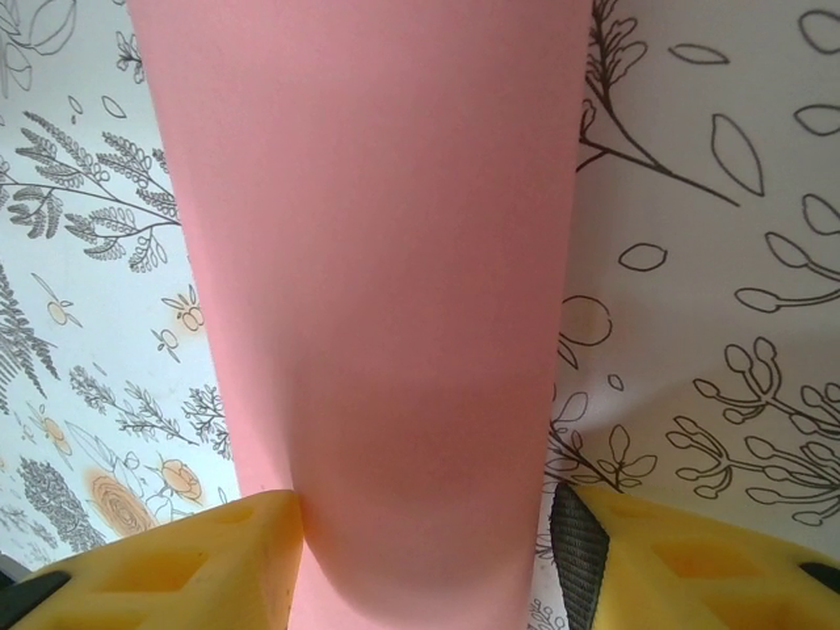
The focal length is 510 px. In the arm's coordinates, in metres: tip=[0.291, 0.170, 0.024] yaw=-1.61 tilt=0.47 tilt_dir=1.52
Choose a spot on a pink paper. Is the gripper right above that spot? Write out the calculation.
Pink paper: at (372, 154)
Where the gripper would land: (430, 509)
Gap right in the image ≈ -0.003 m
Gap up in the image ≈ 0.064 m
Image right, in the arm's axes = (cos(yaw), sin(yaw)) = (cos(-1.61), sin(-1.61)) = (-0.039, -0.999)
Image up, in the arm's axes = (-sin(yaw), cos(yaw)) = (0.999, -0.039)
Move = gap right × image right + gap up × image up = -0.003 × (-0.039, -0.999) + 0.064 × (0.999, -0.039) = (0.064, 0.001) m
Target = tip + move = (0.291, 0.170) + (0.064, 0.001) = (0.355, 0.171) m
Distance to move = √(0.064² + 0.001²) = 0.064 m
Lined up (within 0.02 m)? 0.064 ≥ 0.02, so no
